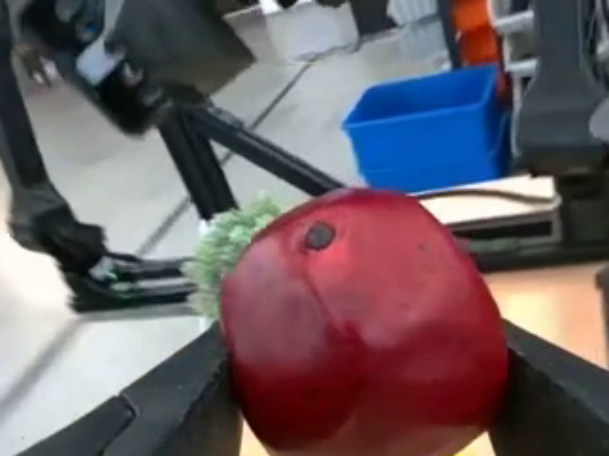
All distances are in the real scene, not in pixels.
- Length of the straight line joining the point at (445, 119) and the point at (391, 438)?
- roughly 2.24 metres
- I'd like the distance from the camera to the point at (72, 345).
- roughly 2.51 metres
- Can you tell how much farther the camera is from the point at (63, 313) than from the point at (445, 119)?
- roughly 0.57 metres
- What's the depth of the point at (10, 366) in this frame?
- roughly 2.54 metres
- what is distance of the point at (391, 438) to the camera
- roughly 0.08 metres
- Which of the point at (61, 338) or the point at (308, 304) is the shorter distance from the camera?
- the point at (308, 304)
